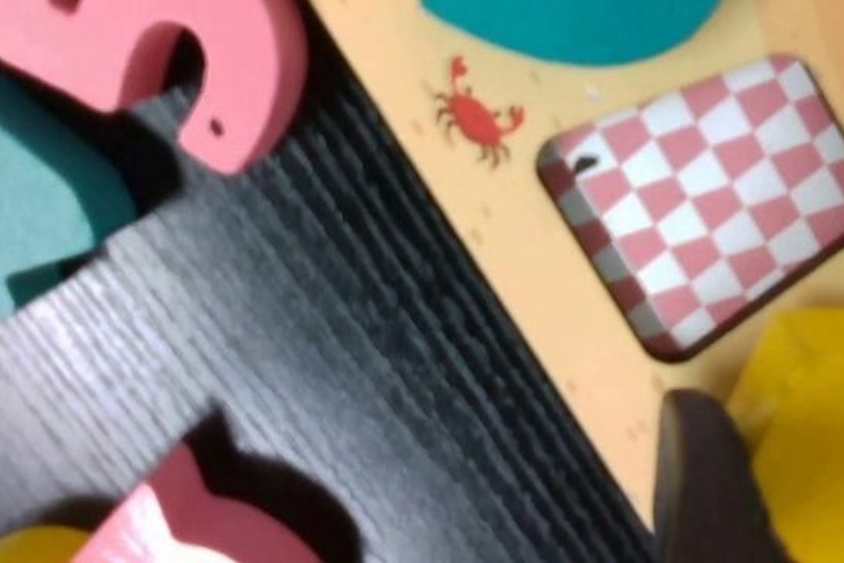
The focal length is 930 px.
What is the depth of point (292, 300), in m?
0.131
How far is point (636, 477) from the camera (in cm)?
12.6
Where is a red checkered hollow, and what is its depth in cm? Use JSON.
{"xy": [713, 201], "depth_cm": 11.7}
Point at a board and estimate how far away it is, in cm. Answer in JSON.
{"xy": [387, 84], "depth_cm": 11.5}
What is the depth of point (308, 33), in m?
0.120
